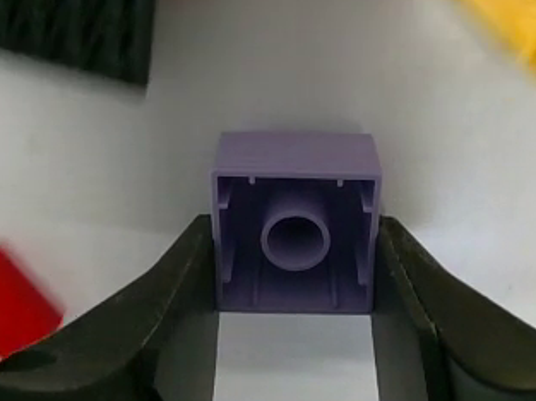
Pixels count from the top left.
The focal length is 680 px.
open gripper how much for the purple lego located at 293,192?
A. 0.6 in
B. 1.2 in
B

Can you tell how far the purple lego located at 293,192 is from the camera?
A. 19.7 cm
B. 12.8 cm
B

